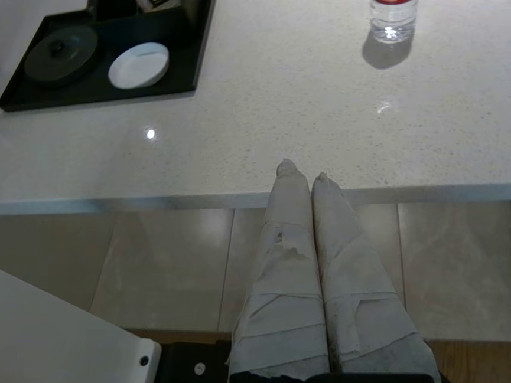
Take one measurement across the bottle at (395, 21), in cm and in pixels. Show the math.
True size ≈ 6.0 cm
Edge pixels: (370, 21), (415, 21)
Apparent size = 415 - 370 = 45 px
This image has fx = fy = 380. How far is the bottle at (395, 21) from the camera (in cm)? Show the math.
Distance = focal length * true size / apparent size = 380 * 6.0 / 45 = 50.7 cm
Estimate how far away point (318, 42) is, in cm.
57.5
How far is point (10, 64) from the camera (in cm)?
70.9
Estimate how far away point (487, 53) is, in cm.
49.7
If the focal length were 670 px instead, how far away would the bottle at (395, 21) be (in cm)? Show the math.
Distance = focal length * true size / apparent size = 670 * 6.0 / 45 = 89.3 cm
